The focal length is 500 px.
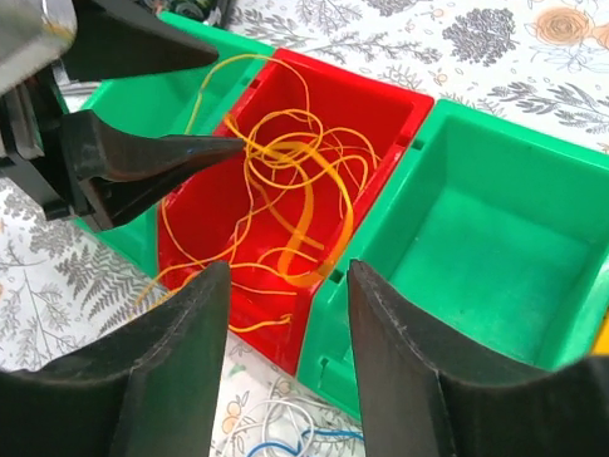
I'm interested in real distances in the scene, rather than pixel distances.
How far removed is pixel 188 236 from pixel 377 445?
0.818 ft

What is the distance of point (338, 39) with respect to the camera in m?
0.435

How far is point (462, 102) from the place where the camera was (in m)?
0.376

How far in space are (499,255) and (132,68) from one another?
0.804 feet

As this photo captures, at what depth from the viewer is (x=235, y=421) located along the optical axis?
321mm

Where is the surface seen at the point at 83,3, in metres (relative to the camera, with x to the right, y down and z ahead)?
(-0.087, -0.088, 0.187)

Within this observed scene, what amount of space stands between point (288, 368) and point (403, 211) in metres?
0.114

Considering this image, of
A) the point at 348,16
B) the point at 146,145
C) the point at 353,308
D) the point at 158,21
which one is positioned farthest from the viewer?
the point at 348,16

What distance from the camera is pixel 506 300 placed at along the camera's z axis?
0.306 m

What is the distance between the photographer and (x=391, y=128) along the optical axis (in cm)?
32.3

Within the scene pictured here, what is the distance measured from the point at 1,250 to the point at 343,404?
342mm

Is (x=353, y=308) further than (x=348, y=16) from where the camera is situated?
No

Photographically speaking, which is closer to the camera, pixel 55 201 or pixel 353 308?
pixel 353 308

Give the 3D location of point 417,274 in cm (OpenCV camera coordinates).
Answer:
(7.4, 3.0, 32.7)

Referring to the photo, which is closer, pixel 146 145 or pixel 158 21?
pixel 146 145

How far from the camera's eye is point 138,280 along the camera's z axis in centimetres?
38.4

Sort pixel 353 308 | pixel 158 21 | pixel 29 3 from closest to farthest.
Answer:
pixel 29 3, pixel 353 308, pixel 158 21

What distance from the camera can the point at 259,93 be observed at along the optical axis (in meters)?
0.328

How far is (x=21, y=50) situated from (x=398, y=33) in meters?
0.357

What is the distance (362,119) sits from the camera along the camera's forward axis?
0.334 m

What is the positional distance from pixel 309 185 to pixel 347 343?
0.130 meters

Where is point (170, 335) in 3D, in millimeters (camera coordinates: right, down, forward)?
(-24, 19, 89)

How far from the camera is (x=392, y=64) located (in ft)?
1.341
